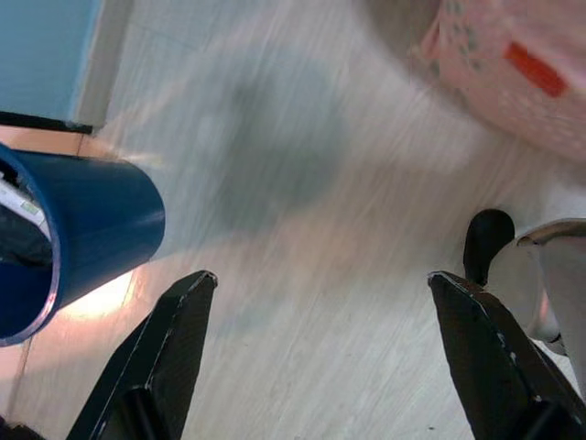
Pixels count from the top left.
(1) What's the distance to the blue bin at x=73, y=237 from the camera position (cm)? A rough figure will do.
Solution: Around 45 centimetres.
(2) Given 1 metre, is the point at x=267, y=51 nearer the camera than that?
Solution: Yes.
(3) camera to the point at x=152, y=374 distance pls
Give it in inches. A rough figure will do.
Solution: Around 3 inches.
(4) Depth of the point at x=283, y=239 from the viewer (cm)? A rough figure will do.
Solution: Around 65 centimetres.
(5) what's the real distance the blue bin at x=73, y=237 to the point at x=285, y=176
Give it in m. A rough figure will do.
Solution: Around 0.32 metres.
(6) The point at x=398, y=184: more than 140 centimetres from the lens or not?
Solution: No.
